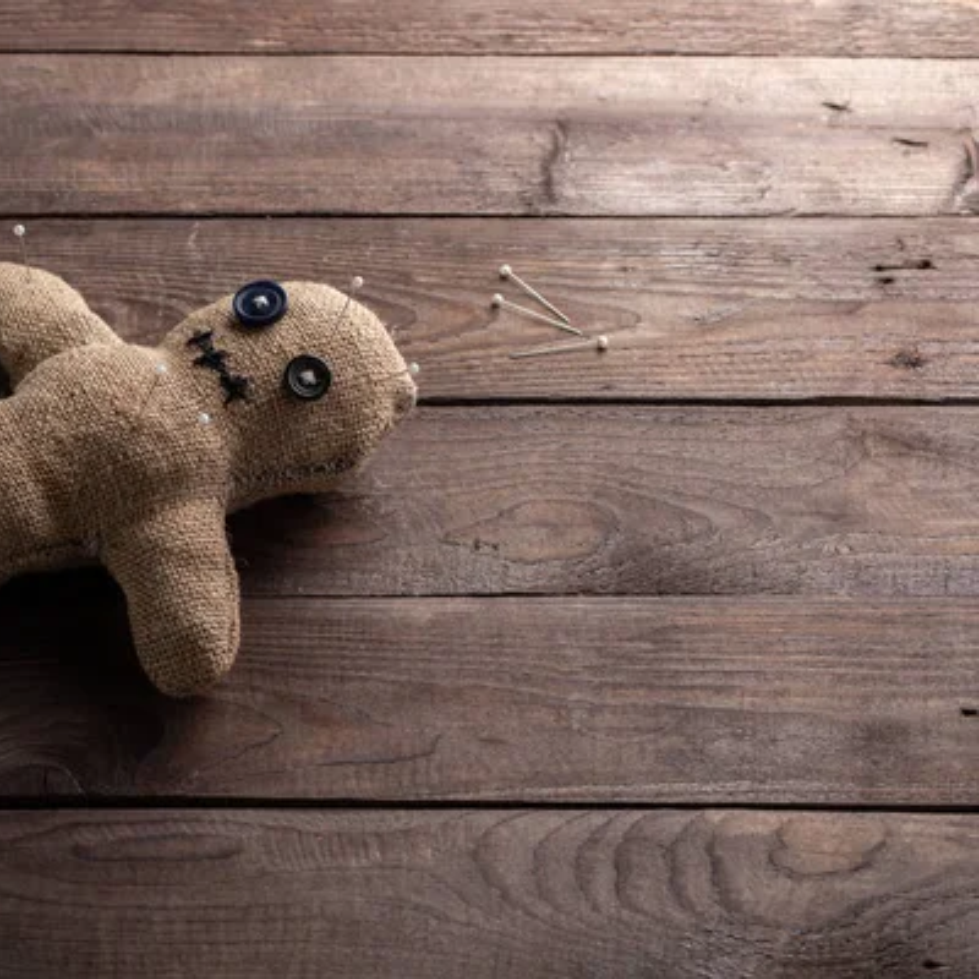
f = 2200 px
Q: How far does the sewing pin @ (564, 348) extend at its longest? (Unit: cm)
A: Around 3 centimetres long.
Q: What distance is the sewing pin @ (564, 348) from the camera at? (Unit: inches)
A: Looks like 26 inches.
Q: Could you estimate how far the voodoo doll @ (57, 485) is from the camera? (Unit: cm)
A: Maybe 59 centimetres.
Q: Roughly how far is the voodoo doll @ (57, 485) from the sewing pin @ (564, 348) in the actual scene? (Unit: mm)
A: Best guess: 170 millimetres.
